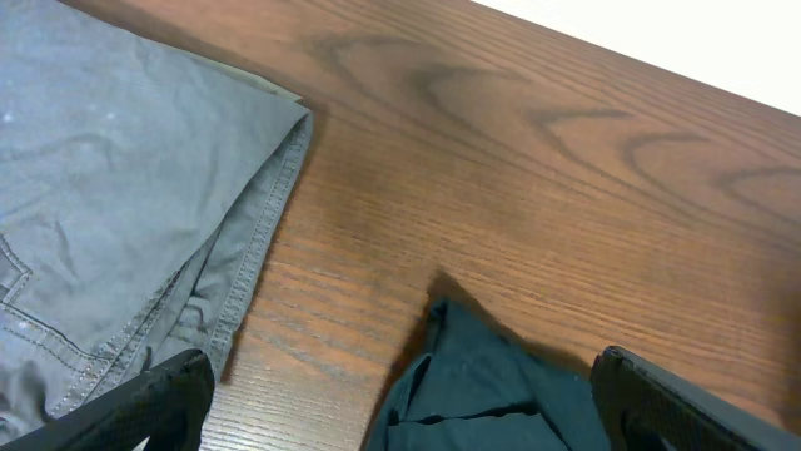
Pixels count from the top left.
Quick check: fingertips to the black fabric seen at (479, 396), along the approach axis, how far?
14.4 centimetres
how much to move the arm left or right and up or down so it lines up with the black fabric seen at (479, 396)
right: 5.7 centimetres / down: 17.4 centimetres
